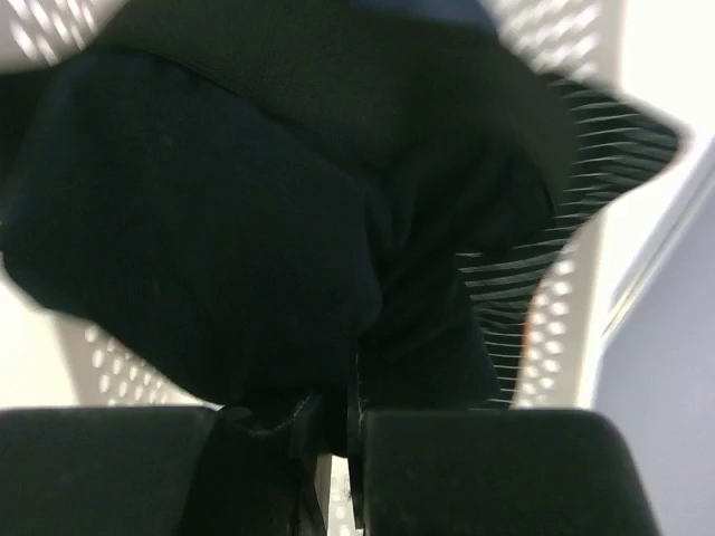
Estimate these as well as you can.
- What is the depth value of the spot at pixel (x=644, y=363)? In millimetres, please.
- ~362 millimetres
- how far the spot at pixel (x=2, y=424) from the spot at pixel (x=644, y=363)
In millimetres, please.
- ~426 millimetres
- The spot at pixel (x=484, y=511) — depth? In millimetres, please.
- ~29 millimetres
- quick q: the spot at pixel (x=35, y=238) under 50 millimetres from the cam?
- no
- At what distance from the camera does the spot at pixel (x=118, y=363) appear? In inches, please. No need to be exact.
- ~7 inches
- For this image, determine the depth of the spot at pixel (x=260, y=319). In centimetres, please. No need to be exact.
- ~11 centimetres
